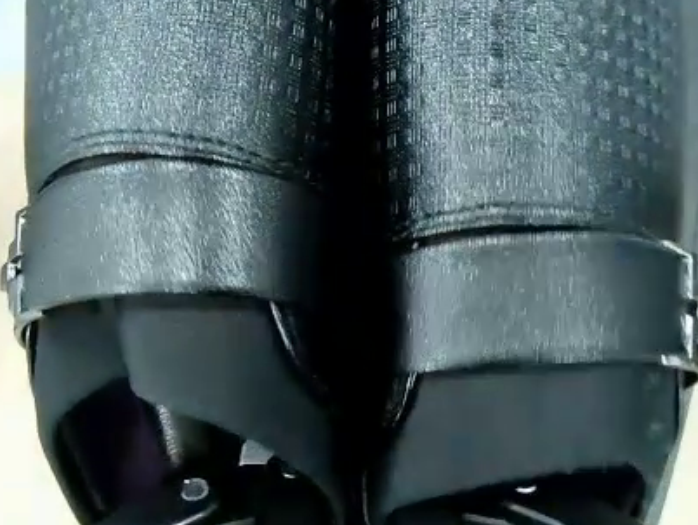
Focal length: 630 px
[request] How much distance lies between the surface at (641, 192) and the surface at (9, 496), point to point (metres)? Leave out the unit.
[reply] 0.334
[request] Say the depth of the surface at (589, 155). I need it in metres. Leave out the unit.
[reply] 0.098
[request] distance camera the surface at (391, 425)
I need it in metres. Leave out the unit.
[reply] 0.104
